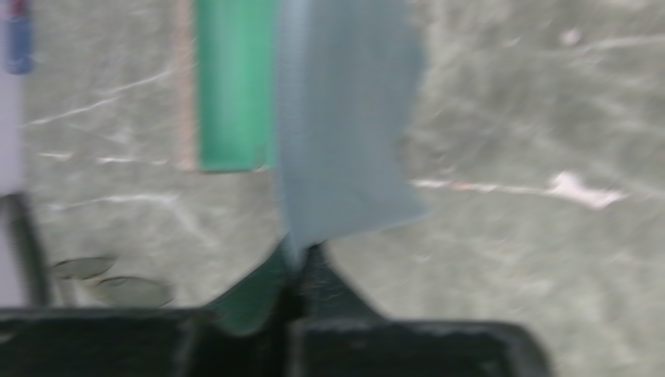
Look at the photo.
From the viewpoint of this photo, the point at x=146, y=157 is 38.8 cm away.
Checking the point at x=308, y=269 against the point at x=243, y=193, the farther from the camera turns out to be the point at x=243, y=193.
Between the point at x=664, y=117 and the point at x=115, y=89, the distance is 43.1 cm.
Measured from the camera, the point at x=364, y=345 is 3.2 cm away.
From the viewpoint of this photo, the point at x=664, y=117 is 21.0 cm away.
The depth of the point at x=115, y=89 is 40.2 cm.
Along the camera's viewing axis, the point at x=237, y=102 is 29.3 cm out.
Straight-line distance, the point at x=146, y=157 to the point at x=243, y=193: 12.1 cm.
